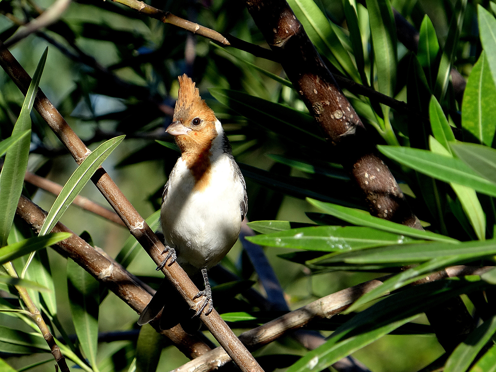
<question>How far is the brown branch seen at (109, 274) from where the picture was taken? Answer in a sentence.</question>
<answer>The brown branch seen at (109, 274) lies at roughly 394 mm from the camera.</answer>
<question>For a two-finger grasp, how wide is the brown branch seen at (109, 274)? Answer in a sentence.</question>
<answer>The true width of the brown branch seen at (109, 274) is 15 mm.</answer>
